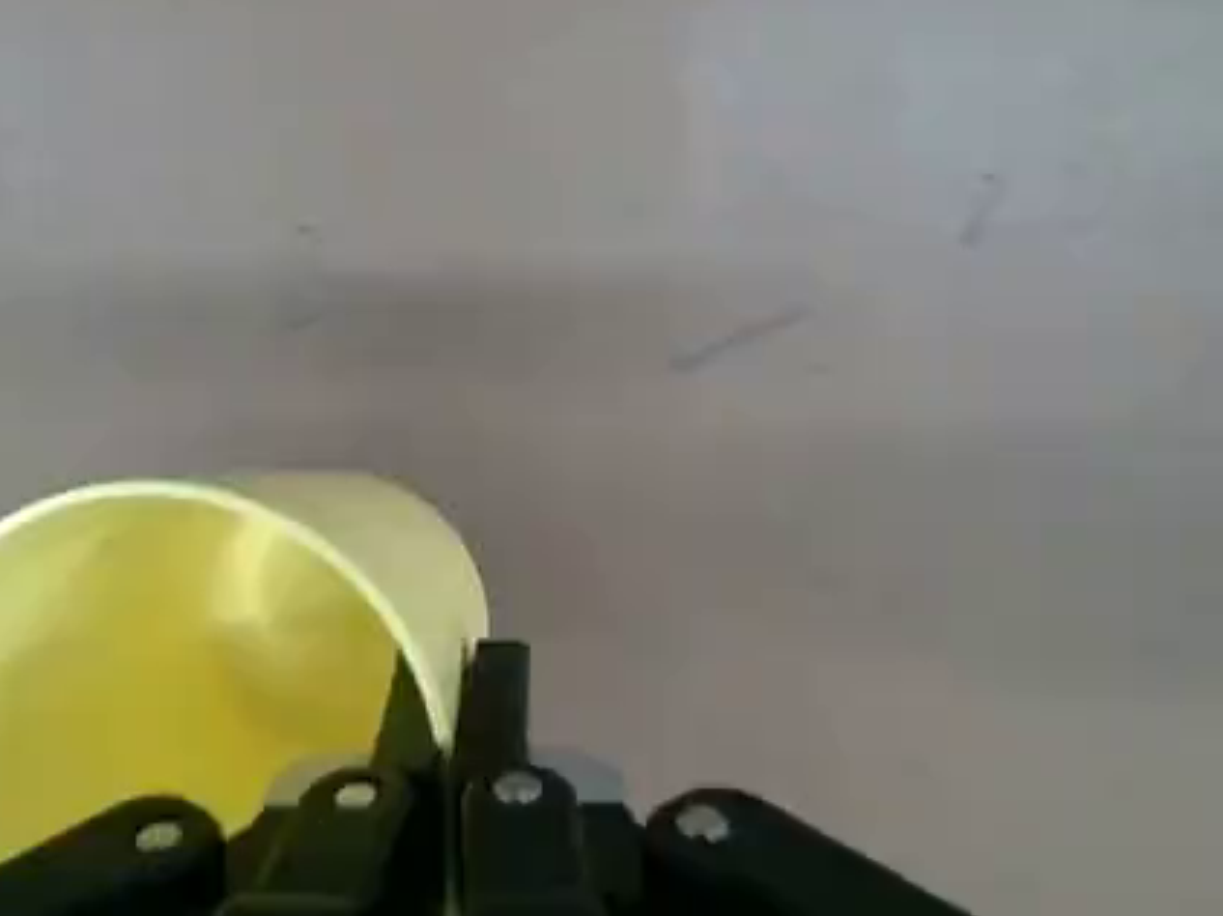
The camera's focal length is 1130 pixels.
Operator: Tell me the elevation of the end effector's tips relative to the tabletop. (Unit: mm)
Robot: 176 mm.
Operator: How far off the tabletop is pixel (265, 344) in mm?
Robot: 0 mm.
